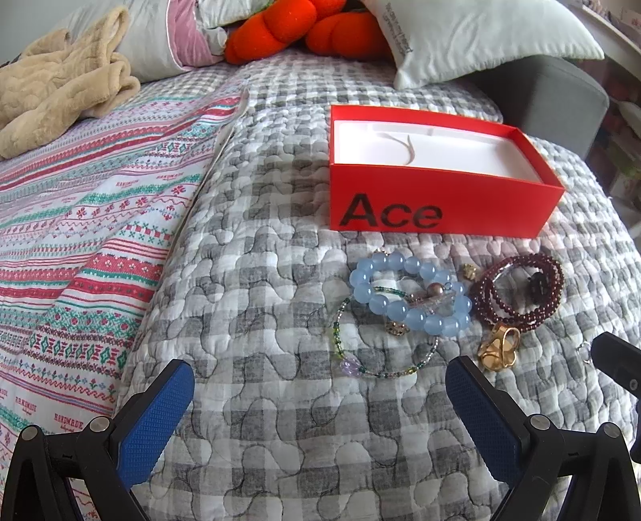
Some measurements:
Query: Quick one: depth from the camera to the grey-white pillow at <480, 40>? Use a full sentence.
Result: The grey-white pillow at <480, 40> is at a depth of 0.307 metres.
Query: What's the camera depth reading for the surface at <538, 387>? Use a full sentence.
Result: The camera sees the surface at <538, 387> at a depth of 0.136 metres.
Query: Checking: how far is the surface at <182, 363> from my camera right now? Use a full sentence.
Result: The camera is separated from the surface at <182, 363> by 0.100 metres.
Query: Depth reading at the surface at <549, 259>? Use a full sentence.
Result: In this image, the depth of the surface at <549, 259> is roughly 0.167 metres.
